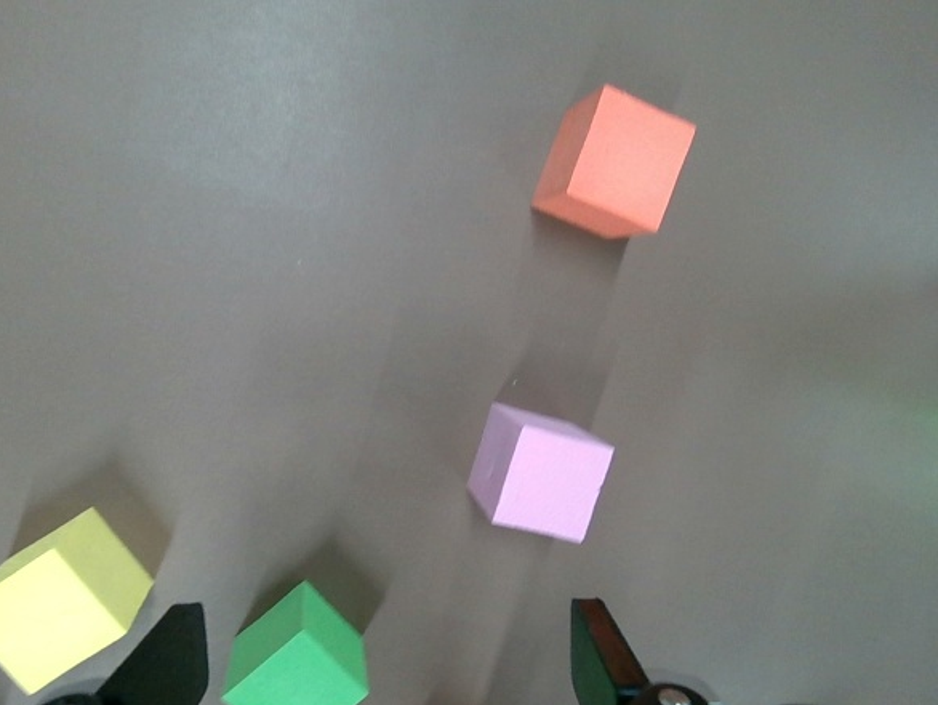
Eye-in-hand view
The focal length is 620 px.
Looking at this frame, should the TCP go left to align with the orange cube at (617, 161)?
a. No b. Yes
a
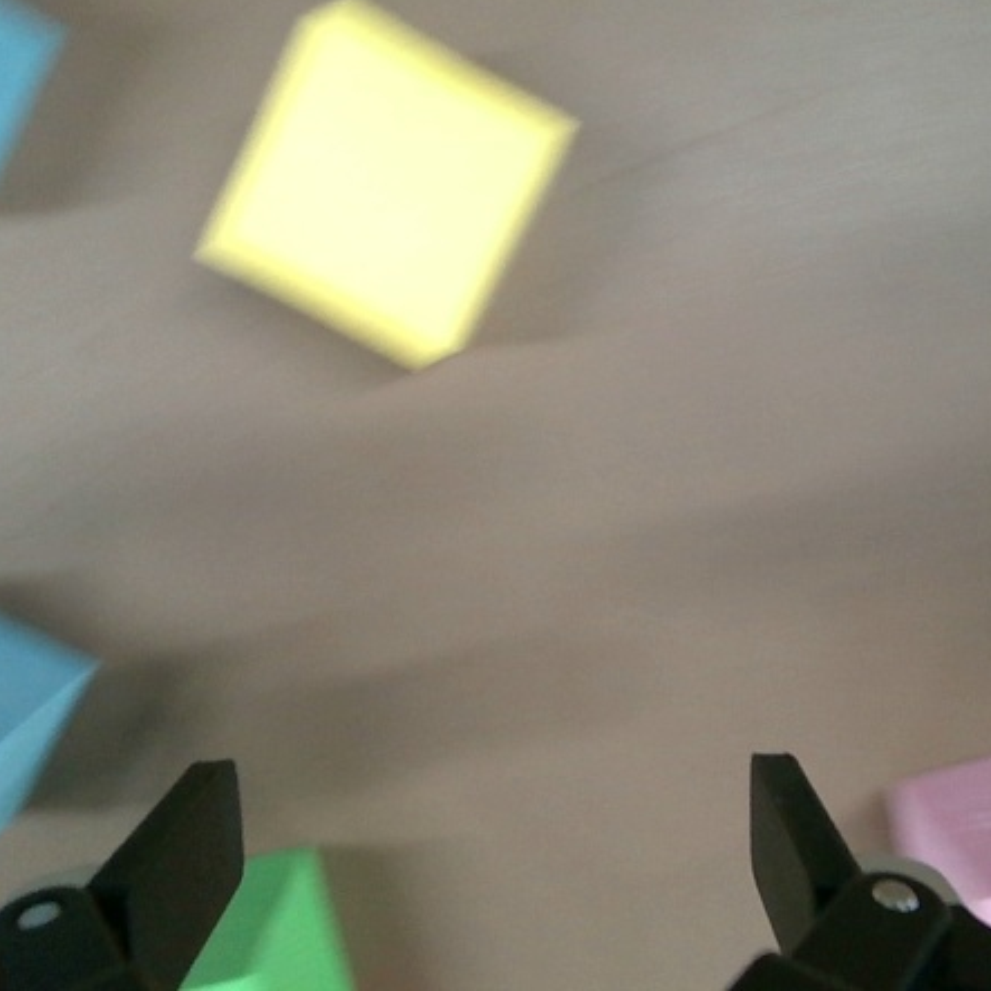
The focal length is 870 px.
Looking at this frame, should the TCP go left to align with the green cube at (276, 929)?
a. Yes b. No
a
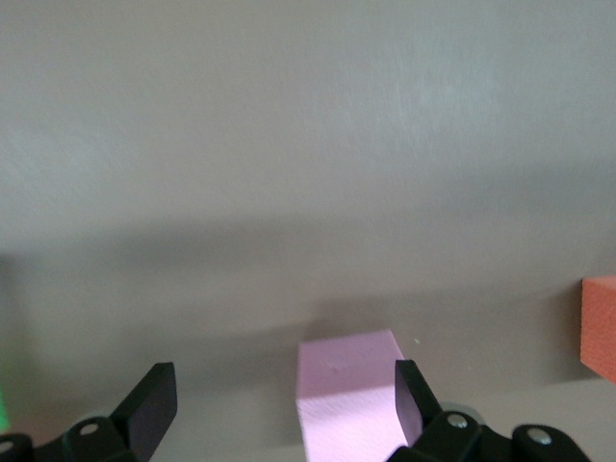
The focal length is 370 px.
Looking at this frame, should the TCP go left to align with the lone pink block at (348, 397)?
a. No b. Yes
a
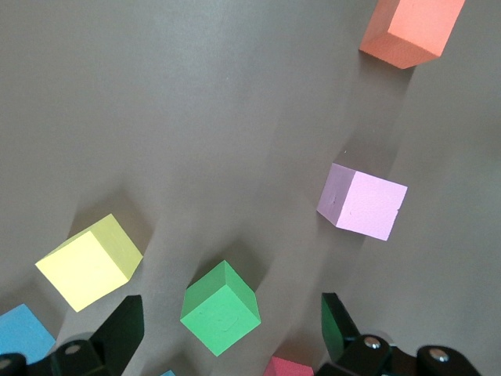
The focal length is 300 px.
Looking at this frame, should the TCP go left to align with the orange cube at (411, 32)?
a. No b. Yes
a
